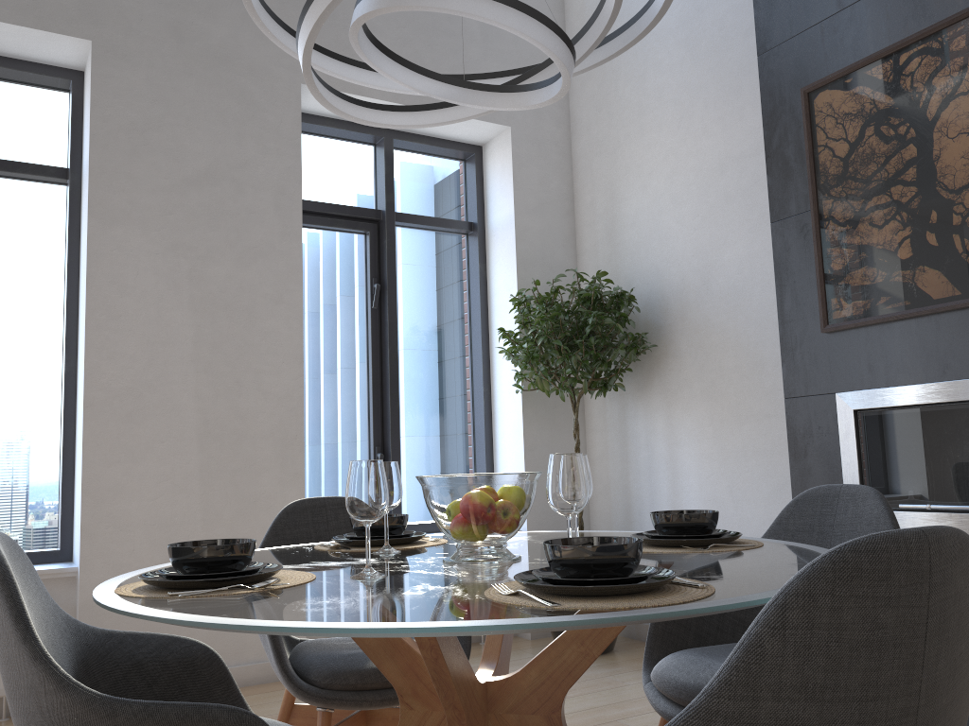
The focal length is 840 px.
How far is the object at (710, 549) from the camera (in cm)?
197.5
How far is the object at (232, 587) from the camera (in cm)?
157.2
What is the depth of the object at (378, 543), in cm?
227.8
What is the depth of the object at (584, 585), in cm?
134.1
